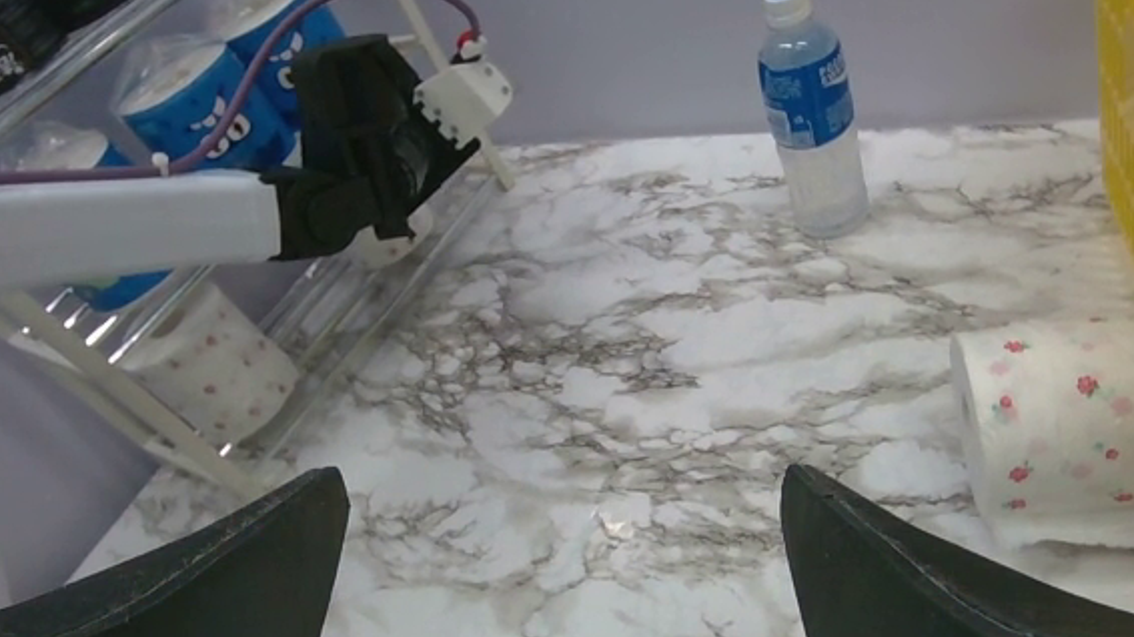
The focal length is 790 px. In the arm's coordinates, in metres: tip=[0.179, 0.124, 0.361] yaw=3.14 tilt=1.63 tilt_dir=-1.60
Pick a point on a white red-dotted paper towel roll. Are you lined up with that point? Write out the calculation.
White red-dotted paper towel roll: at (1094, 419)
Where the gripper would land if it went straight down: below the picture
Gap right in the picture: about 0.180 m
Gap up in the picture: about 0.165 m
Picture right, in the arm's axes = (cos(yaw), sin(yaw)) = (cos(3.14), sin(3.14)) = (-1.000, 0.002)
Picture up, in the arm's axes = (-sin(yaw), cos(yaw)) = (-0.002, -1.000)
Move = gap right * picture right + gap up * picture up = 0.180 * (-1.000, 0.002) + 0.165 * (-0.002, -1.000) = (-0.180, -0.165) m
New position = tip + move = (0.179, 0.124) + (-0.180, -0.165) = (-0.001, -0.041) m
Distance to move = sqrt((-0.180)^2 + (-0.165)^2) = 0.244 m
Lined up (within 0.02 m)? 0.244 >= 0.02, so no
